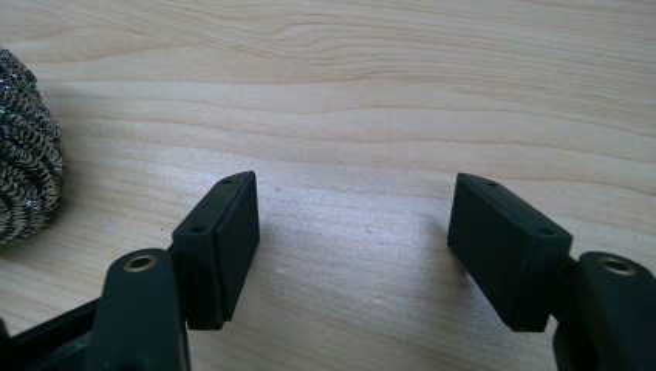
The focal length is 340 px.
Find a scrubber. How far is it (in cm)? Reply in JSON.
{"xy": [23, 178], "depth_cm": 9.4}
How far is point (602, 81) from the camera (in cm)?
14.3
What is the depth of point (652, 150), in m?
0.125
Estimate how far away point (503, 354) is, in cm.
9.1
